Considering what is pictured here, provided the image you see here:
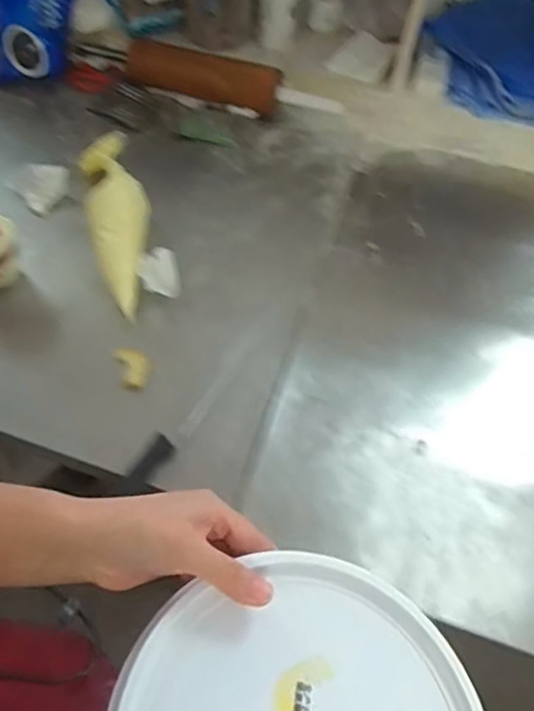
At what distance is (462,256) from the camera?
993 mm

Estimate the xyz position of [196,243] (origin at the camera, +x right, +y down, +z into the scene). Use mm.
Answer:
(-105, -168, 916)

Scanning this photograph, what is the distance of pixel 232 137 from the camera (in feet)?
3.52

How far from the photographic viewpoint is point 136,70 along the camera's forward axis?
1.13 meters

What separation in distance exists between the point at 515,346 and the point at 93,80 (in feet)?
2.87

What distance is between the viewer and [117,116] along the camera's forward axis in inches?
41.82

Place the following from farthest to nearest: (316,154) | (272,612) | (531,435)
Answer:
(316,154), (531,435), (272,612)

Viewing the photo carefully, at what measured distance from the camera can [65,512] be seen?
36.8 cm

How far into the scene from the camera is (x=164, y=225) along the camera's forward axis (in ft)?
3.02

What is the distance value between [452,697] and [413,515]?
375mm

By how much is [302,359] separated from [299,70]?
0.59m

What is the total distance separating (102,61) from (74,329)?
657 millimetres

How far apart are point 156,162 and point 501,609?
0.80 meters

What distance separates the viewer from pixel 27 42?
1059 mm

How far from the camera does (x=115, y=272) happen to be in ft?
2.78

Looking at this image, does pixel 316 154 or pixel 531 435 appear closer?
pixel 531 435

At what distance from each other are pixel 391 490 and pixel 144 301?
40.0 cm

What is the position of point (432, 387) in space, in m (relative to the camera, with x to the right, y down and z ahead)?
(0.217, 0.040, 0.841)

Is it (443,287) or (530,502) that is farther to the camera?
(443,287)

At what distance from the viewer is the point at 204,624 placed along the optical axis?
0.37 meters

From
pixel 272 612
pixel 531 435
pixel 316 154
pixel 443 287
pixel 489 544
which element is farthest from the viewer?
pixel 316 154

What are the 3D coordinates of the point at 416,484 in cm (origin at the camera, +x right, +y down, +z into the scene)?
(17.4, 14.9, 75.8)

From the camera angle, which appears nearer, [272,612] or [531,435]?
[272,612]
